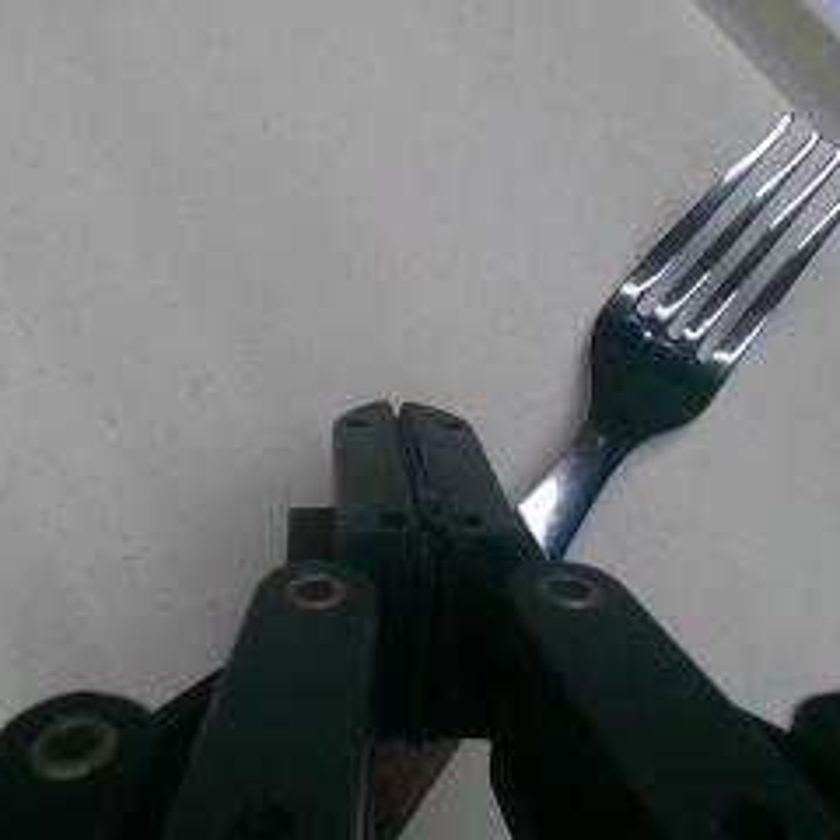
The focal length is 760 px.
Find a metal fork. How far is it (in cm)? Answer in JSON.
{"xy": [656, 372], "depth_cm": 13.0}
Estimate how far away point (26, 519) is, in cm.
10.4
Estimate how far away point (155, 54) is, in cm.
13.8
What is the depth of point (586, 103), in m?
0.152
